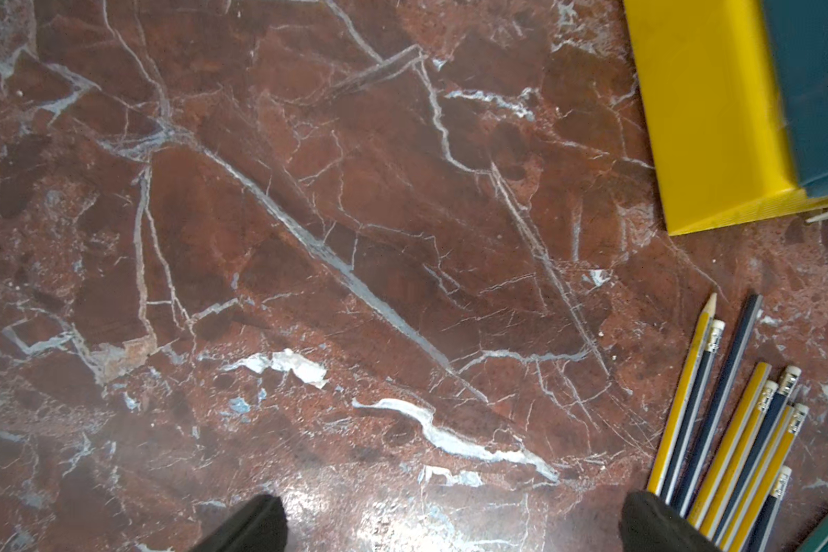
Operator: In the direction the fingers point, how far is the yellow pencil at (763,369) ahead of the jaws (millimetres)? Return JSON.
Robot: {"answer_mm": 117}
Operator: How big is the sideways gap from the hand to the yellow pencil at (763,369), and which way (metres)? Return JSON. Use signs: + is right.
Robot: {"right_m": 0.19}
